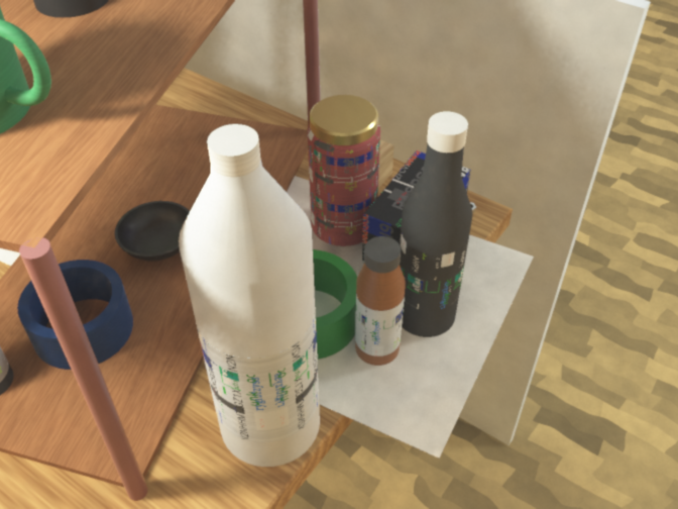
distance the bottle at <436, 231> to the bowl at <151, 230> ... 13.5 in.
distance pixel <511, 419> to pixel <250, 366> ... 48.1 in.
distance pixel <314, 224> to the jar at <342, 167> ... 4.0 in.
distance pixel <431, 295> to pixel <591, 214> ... 66.1 in.
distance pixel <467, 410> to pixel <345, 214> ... 41.8 in.
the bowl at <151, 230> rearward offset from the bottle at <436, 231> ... 7.4 in.
